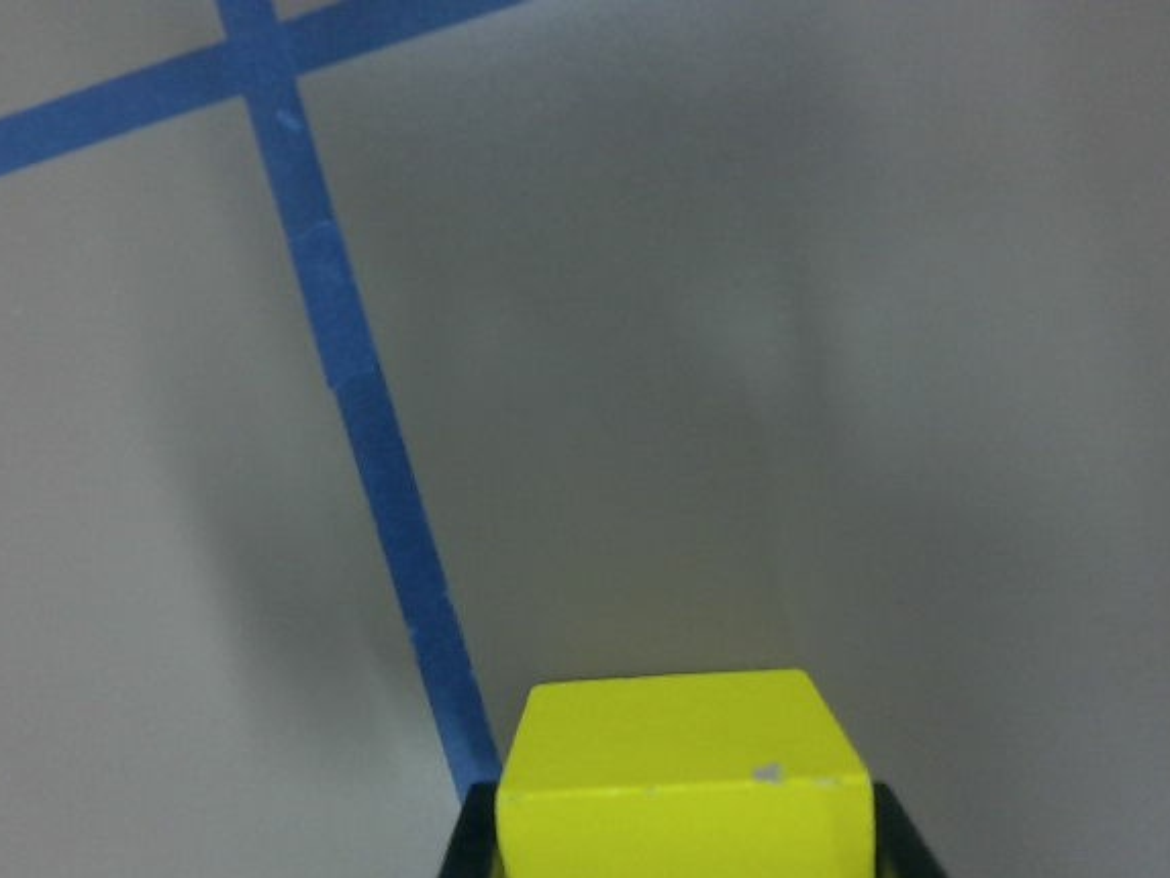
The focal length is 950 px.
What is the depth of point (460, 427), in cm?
17.6
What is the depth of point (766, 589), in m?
0.18
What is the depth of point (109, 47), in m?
0.17
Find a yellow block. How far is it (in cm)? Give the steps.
Pixel: (687, 817)
Edge pixels: (499, 824), (872, 824)
Apparent size = 872 − 499 = 373 px
True size ≈ 5.0 cm
Distance = focal length × true size / apparent size = 950 × 5.0 / 373 = 12.7 cm
